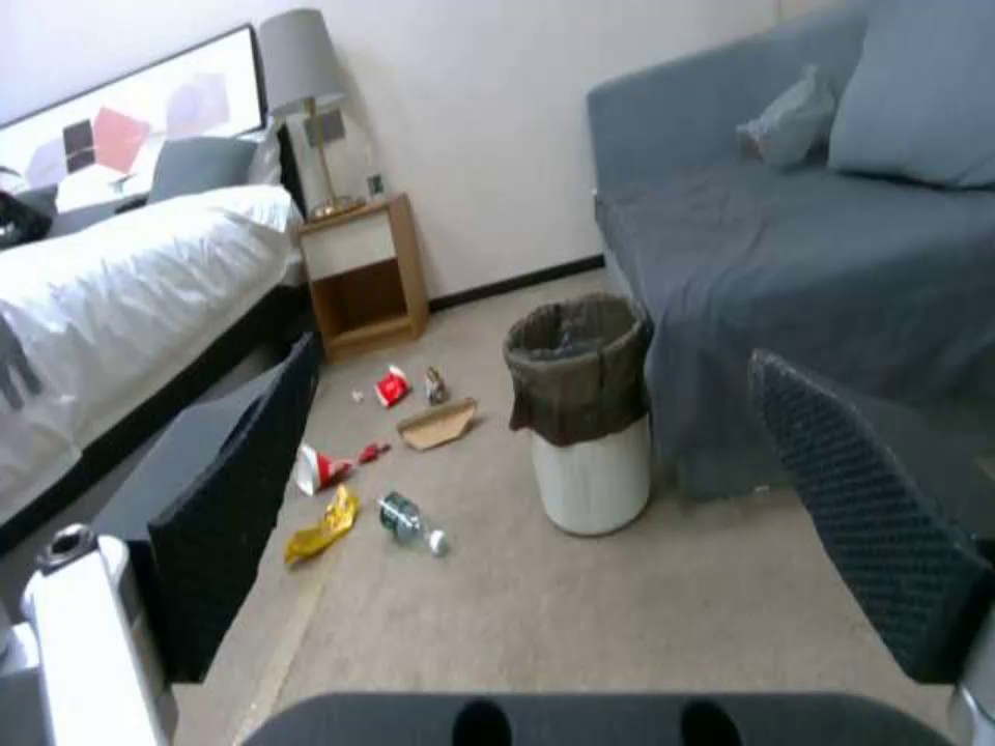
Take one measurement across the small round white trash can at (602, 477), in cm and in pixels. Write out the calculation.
Physical span ≈ 19.0 cm
Edge pixels: (539, 487), (650, 471)
Apparent span = √((650 - 539)² + (487 - 471)²) = 112 px
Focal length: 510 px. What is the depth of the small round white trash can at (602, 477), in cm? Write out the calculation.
Distance from the camera = focal length · physical span / apparent span = 510 · 19.0 / 112 = 86.5 cm
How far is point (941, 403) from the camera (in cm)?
72.7
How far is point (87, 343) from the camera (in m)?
1.054
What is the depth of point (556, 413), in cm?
79.6
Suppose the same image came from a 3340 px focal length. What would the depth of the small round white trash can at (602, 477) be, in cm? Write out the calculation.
Distance from the camera = focal length · physical span / apparent span = 3340 · 19.0 / 112 = 566.6 cm
